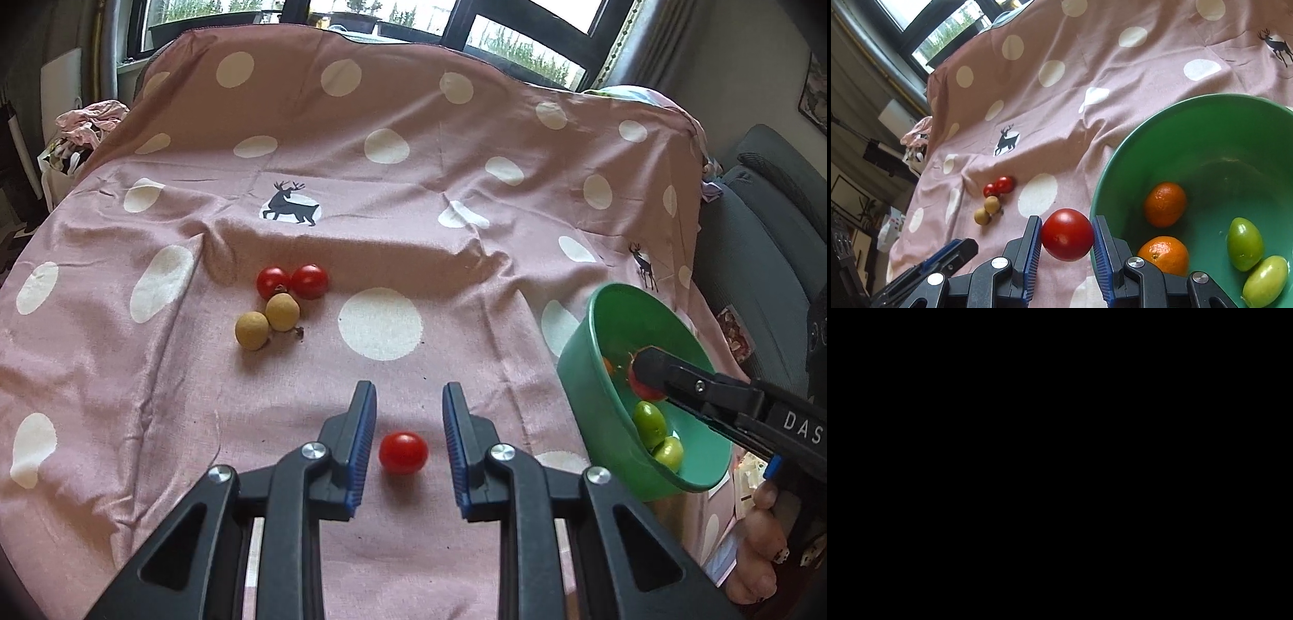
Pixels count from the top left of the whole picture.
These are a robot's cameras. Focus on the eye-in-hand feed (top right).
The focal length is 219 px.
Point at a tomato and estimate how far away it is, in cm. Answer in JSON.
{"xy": [1067, 234], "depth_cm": 10.6}
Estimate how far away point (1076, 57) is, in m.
0.436
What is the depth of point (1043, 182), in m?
0.313
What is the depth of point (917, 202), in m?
0.489
